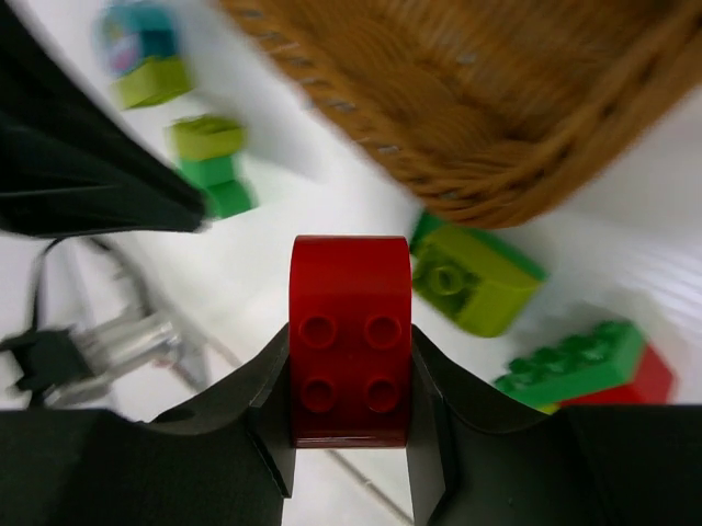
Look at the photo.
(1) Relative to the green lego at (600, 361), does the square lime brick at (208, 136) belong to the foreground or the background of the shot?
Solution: The background.
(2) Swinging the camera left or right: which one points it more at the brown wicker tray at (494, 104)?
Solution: Right.
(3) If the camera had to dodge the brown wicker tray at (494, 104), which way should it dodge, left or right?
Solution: Left.
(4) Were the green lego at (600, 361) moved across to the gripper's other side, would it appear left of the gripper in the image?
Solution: Yes.
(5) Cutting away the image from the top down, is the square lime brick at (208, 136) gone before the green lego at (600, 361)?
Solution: Yes.
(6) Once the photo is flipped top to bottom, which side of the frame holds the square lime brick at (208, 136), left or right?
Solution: Left.
